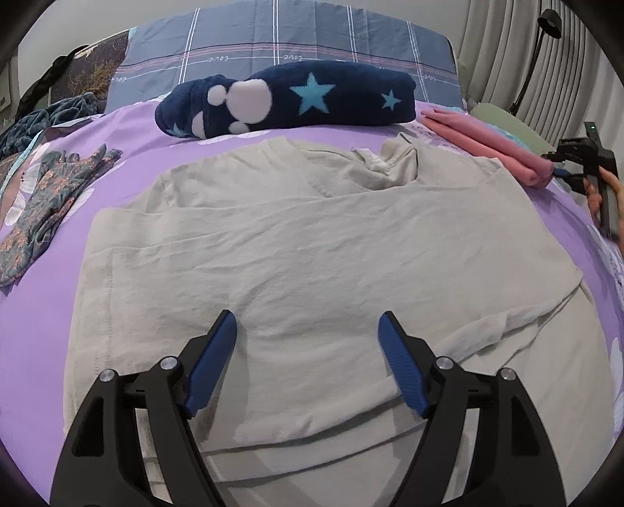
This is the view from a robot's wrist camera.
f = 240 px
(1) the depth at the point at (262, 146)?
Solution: Its depth is about 20.3 centimetres.
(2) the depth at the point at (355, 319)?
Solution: Its depth is about 11.7 centimetres.
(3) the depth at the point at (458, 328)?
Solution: Its depth is about 11.7 centimetres.
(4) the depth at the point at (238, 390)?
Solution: Its depth is about 8.9 centimetres.
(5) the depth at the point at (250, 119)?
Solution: Its depth is about 26.5 centimetres.
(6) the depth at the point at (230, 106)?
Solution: Its depth is about 25.1 centimetres.
